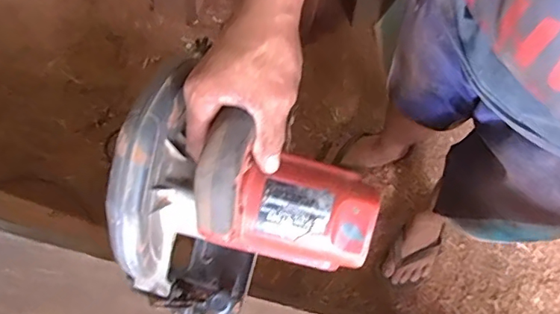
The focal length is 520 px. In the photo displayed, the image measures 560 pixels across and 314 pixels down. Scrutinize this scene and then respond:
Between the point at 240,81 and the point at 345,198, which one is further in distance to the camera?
the point at 345,198

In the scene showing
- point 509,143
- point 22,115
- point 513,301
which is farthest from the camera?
point 22,115

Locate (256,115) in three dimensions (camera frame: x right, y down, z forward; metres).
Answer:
(-0.018, -0.031, 0.390)

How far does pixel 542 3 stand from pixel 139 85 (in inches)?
51.73

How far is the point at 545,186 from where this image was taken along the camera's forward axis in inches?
24.43

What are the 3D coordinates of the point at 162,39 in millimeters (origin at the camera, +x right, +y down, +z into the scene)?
(-355, -356, 1555)

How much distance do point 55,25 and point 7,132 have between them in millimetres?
356

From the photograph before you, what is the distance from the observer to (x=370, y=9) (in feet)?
4.543

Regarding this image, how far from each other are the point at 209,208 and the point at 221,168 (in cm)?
4.0

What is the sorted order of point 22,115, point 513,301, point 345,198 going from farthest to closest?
point 22,115 → point 513,301 → point 345,198

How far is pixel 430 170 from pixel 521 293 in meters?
0.369

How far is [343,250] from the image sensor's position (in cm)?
44.1

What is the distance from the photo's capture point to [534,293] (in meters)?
1.293

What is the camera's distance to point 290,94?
382 millimetres

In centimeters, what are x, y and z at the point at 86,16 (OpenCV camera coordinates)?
(-57.8, -42.1, 153.0)

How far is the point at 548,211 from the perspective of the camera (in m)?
0.677

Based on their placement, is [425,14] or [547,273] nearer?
[425,14]

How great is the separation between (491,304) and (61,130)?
1207 mm

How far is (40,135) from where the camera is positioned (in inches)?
55.40

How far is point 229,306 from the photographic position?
1.644 feet

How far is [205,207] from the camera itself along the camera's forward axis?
0.387m

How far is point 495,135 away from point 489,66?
0.134m

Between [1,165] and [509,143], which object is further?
[1,165]
